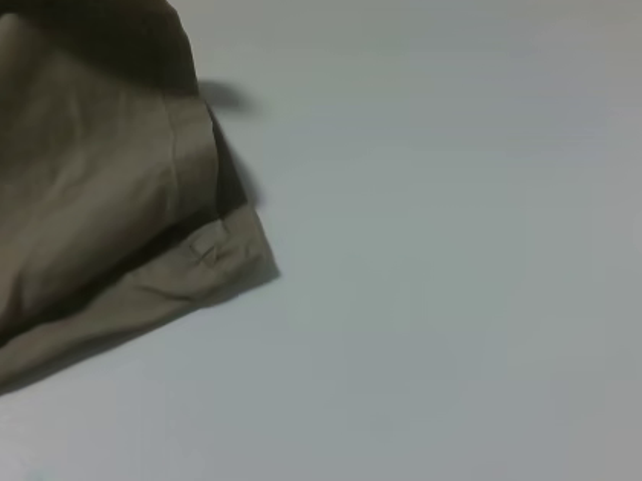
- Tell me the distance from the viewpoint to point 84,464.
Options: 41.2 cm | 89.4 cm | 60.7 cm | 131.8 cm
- 41.2 cm
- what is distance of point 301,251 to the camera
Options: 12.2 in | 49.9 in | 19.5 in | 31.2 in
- 19.5 in
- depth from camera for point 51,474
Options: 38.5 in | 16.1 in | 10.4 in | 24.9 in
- 16.1 in
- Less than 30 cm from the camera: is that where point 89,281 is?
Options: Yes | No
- No
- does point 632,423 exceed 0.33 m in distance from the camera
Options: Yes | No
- Yes
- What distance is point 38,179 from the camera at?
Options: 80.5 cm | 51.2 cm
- 51.2 cm
